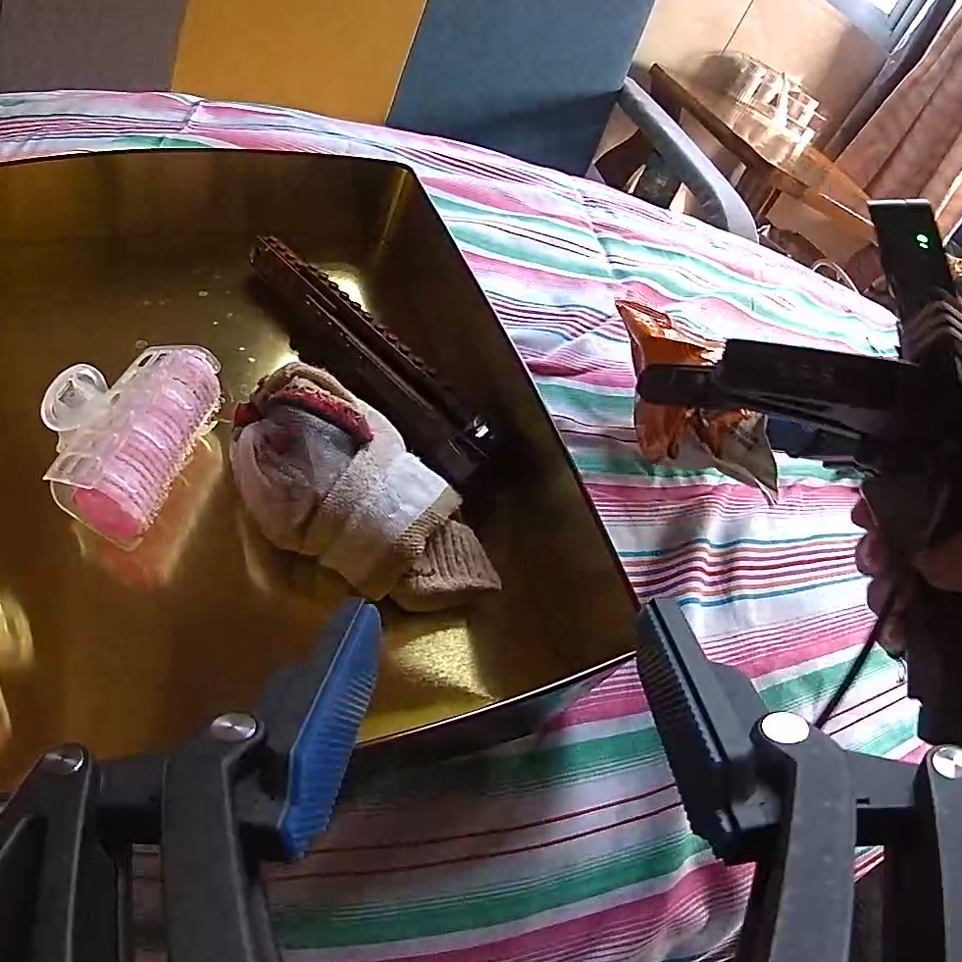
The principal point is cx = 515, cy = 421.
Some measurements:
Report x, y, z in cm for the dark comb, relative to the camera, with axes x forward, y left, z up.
(24.0, 5.9, 4.3)
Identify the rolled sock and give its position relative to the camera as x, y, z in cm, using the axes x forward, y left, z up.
(17.1, 4.7, -0.7)
